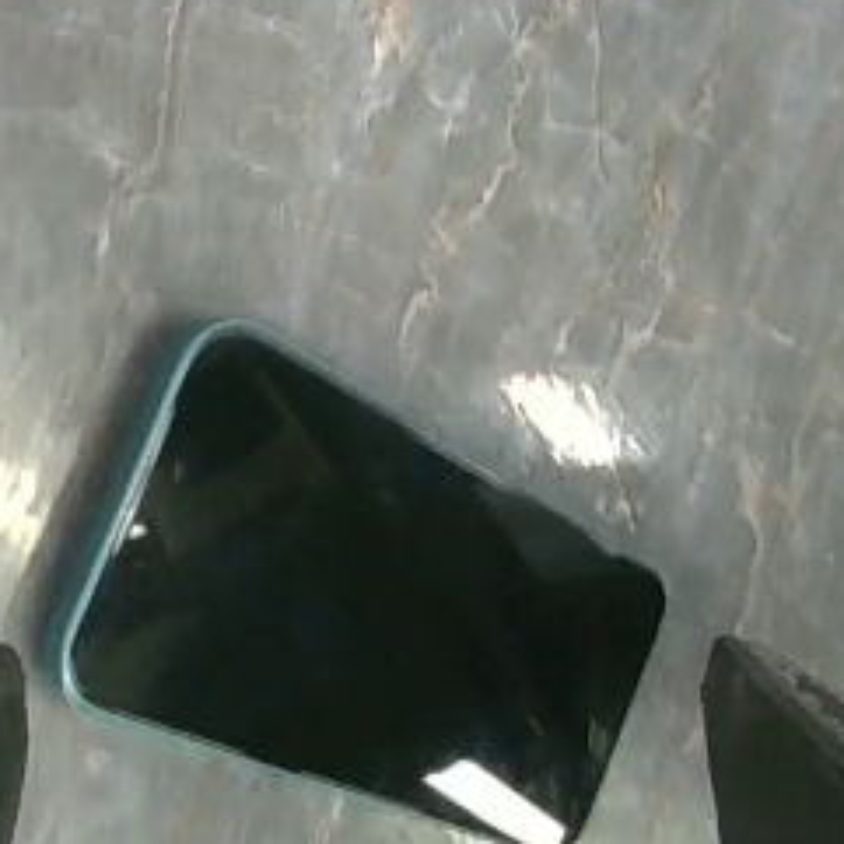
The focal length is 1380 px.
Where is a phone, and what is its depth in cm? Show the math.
Location: (313, 597)
Edge pixels: (299, 772), (429, 446)
Size in the image = sqrt((429 - 299)^2 + (772 - 446)^2) = 351 px
Actual size: about 6.6 cm
Distance from the camera = focal length * actual size / size in the image = 1380 * 6.6 / 351 = 25.9 cm
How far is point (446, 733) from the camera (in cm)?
27.8
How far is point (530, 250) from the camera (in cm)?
28.7
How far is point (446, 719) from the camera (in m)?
0.277
